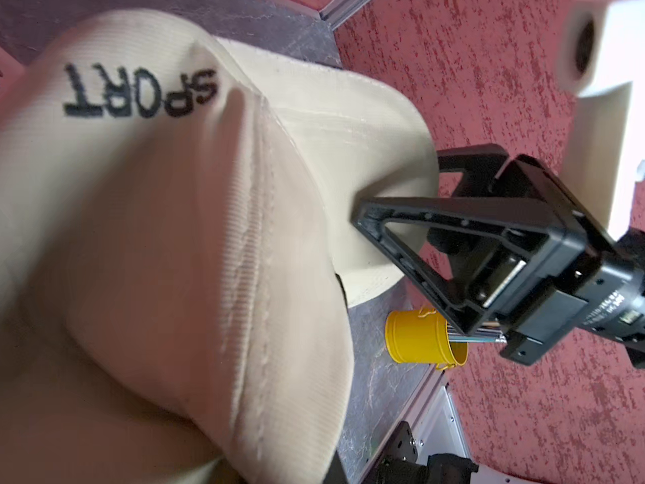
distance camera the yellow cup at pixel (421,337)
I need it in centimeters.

59.7

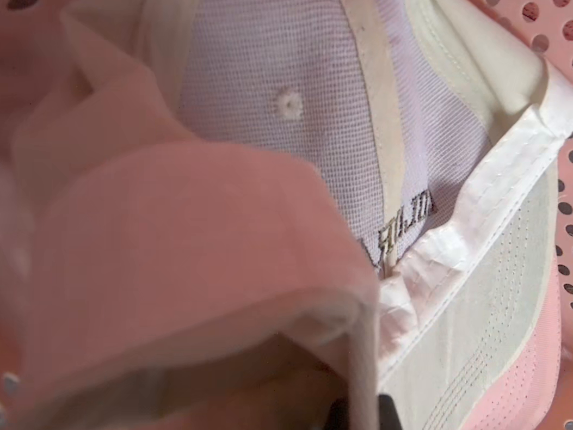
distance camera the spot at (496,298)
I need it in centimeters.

15.0

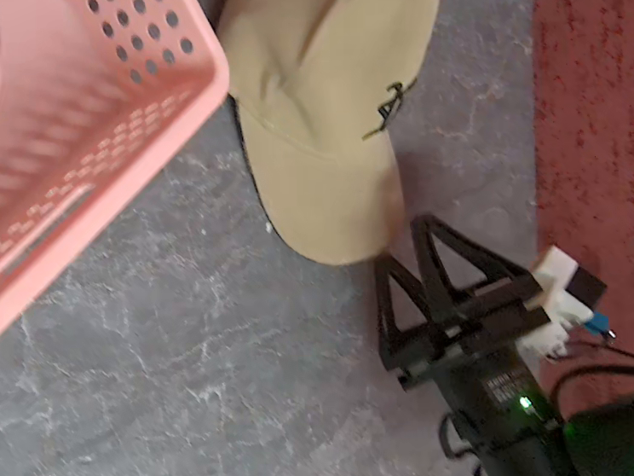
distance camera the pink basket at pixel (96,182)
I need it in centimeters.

26.8

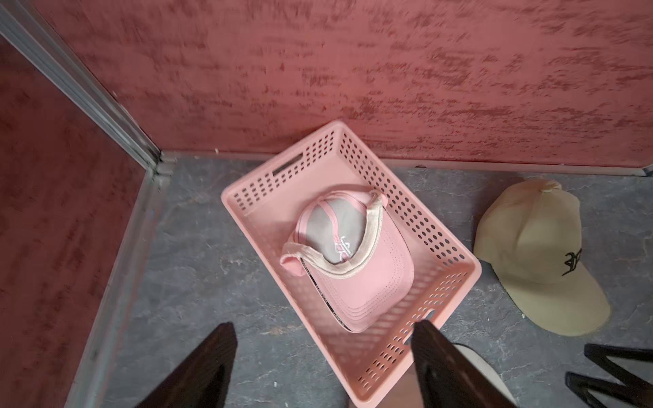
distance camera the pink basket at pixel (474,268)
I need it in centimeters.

34.1

